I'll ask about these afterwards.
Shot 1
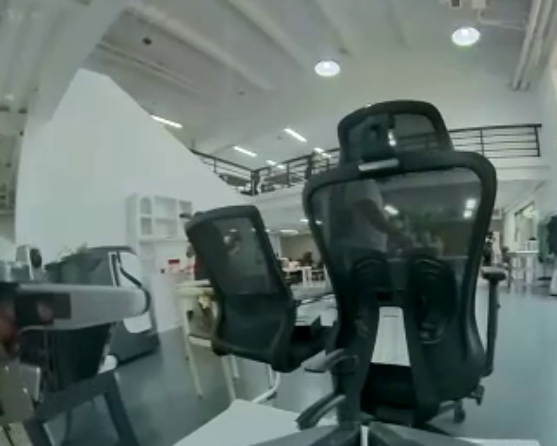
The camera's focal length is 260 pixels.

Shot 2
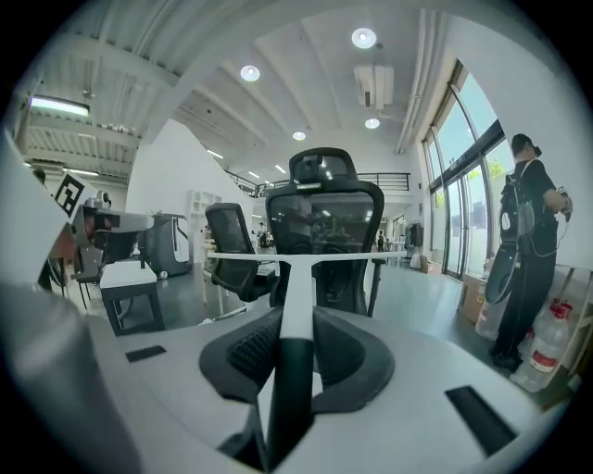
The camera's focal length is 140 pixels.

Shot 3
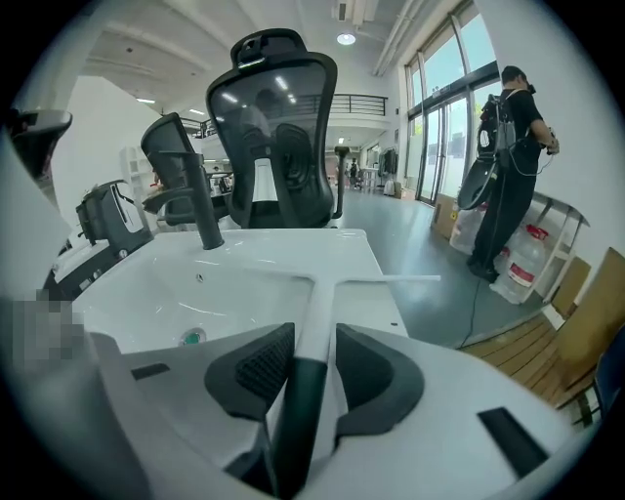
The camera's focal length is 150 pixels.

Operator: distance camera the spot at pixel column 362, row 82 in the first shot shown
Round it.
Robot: 5.9m
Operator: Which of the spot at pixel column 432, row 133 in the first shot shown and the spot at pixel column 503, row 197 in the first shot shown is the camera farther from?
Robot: the spot at pixel column 503, row 197 in the first shot shown
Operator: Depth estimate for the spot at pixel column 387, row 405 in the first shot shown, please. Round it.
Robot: 0.6m
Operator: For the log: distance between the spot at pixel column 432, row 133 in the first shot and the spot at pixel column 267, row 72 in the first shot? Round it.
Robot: 7.1m
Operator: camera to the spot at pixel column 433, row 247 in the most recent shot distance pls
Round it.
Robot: 1.3m
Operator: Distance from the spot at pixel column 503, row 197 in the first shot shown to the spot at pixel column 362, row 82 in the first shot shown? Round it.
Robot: 4.2m
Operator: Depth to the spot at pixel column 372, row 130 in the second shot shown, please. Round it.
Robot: 4.4m
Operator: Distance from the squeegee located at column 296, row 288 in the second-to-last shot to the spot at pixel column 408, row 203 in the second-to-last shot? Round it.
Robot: 6.3m
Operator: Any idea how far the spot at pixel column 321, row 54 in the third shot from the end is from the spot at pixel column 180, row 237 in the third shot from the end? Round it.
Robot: 5.1m
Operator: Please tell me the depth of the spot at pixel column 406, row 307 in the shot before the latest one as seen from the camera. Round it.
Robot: 1.5m
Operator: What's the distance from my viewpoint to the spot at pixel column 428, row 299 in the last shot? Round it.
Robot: 0.8m
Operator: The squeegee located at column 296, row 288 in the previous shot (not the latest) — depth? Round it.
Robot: 0.1m
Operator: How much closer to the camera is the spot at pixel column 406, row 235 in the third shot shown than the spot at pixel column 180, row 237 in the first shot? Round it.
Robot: 2.8m
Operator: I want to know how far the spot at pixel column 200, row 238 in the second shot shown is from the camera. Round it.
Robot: 3.4m
